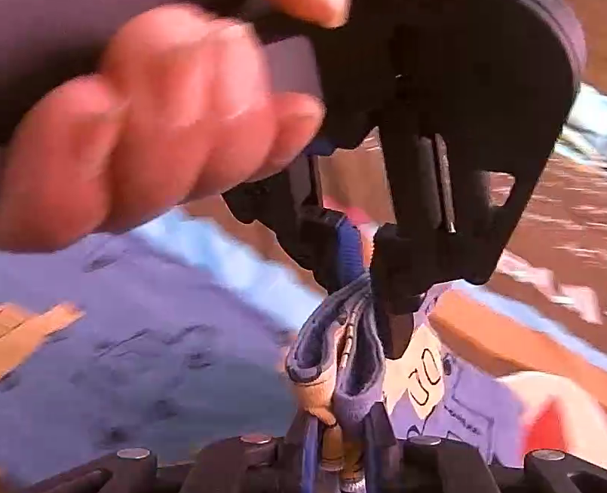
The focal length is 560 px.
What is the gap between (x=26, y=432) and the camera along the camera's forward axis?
194 millimetres

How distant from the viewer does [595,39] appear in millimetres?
1518

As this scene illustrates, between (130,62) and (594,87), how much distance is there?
1784 millimetres

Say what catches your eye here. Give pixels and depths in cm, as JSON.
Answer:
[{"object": "pants", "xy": [92, 335], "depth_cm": 26.2}]

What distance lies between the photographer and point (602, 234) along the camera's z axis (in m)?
0.72

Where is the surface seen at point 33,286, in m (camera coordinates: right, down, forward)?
(-0.146, 0.020, 0.279)

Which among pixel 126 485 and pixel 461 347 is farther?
pixel 461 347

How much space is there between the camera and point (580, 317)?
0.47 meters

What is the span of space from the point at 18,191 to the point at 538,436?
318 millimetres

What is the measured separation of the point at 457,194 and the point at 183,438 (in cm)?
15.9

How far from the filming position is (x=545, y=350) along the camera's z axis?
1.310 ft

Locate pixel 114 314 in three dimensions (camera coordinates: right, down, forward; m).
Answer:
(-0.098, 0.034, 0.280)

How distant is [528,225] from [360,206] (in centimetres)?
25.3

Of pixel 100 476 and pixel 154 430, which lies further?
pixel 154 430

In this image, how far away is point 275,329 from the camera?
0.32 metres

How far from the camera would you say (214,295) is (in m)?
0.32

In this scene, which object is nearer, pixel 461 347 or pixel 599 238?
pixel 461 347

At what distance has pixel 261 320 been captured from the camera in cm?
31.9
